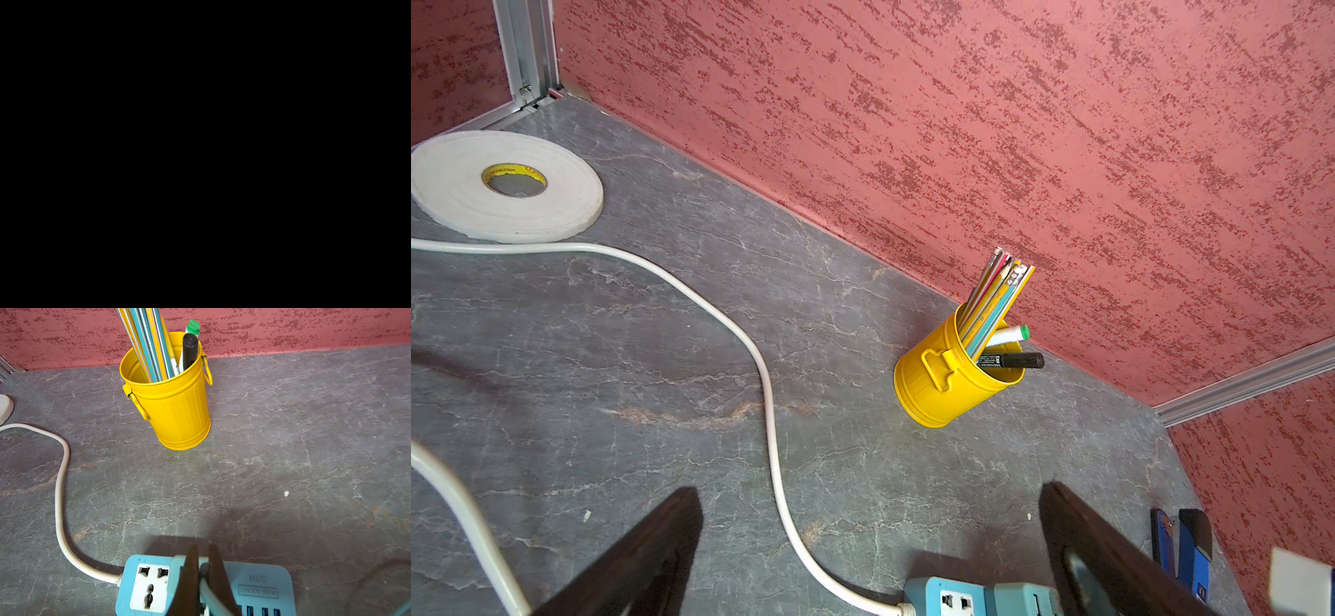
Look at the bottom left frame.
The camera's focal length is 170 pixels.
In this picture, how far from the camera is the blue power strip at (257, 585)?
about 15.4 cm

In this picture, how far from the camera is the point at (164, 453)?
about 27.1 cm

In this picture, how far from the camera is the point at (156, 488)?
about 24.5 cm

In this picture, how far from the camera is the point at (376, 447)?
about 23.2 cm

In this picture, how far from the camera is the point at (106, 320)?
about 35.6 cm

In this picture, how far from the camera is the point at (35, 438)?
about 32.4 cm

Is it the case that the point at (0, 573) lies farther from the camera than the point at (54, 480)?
no

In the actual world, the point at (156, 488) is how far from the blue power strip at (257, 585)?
about 16.1 cm

